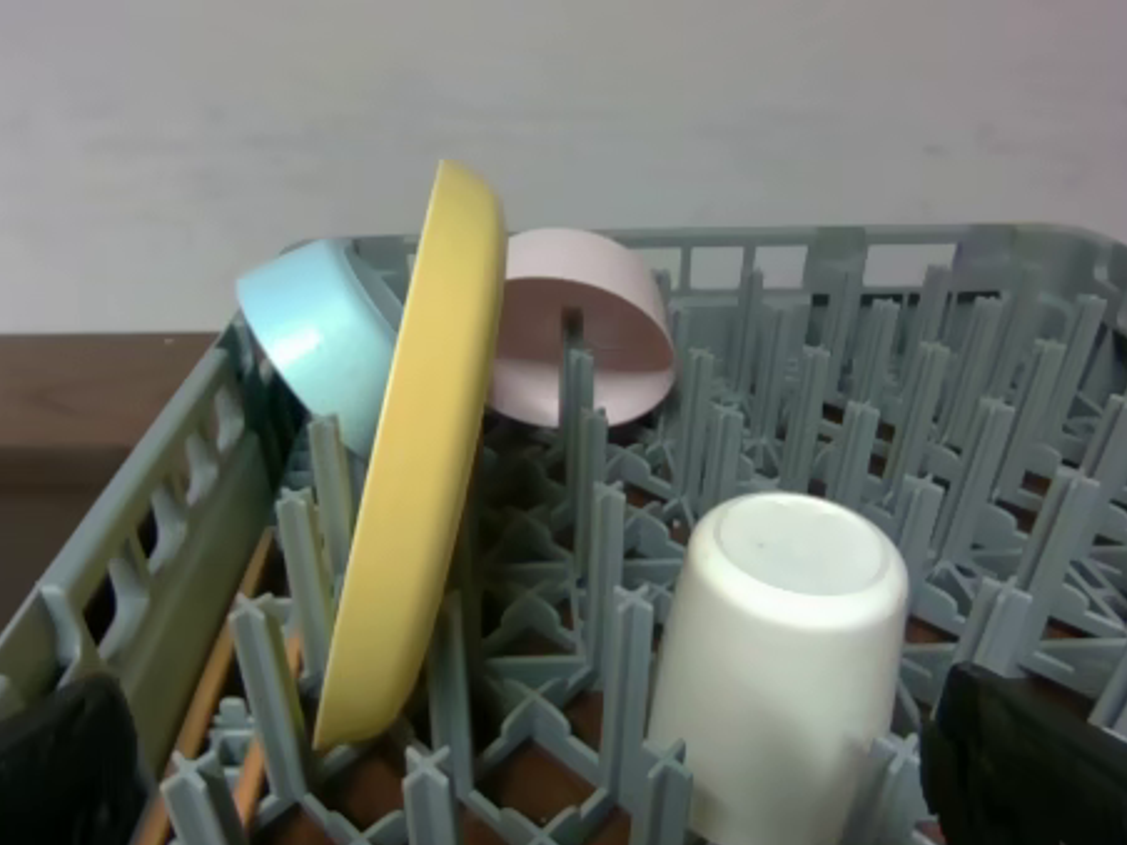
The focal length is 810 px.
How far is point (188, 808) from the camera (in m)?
0.18
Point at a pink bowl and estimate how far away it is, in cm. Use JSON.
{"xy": [584, 325], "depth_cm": 39.7}
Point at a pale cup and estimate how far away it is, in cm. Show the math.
Location: (774, 661)
Edges: (662, 650), (893, 702)
Span in pixels = sqrt((893 - 662)**2 + (702 - 650)**2) = 237 px
Physical span ~ 6.1 cm
Depth = focal length * physical span / span in pixels = 810 * 6.1 / 237 = 20.8 cm
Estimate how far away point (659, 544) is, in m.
0.37
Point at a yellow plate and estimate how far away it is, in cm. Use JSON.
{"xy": [412, 449], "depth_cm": 18.2}
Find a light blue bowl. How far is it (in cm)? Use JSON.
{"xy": [312, 315], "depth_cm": 34.5}
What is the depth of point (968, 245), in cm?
50.1
